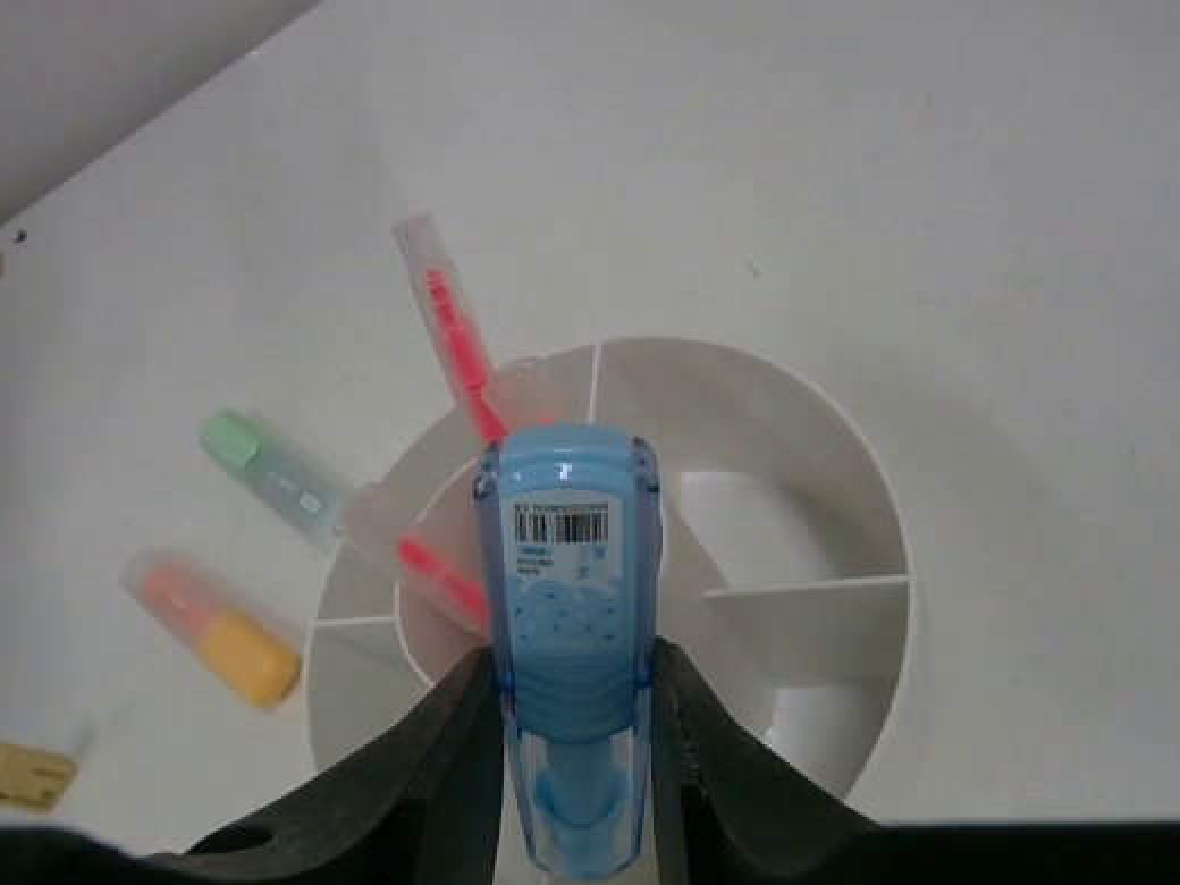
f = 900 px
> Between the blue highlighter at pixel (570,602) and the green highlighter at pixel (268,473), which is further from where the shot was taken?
The green highlighter.
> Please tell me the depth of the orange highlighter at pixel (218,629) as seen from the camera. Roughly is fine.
35 centimeters.
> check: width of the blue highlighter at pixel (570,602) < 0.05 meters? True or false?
True.
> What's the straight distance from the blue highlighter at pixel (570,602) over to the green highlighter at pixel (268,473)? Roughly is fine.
29 centimeters.
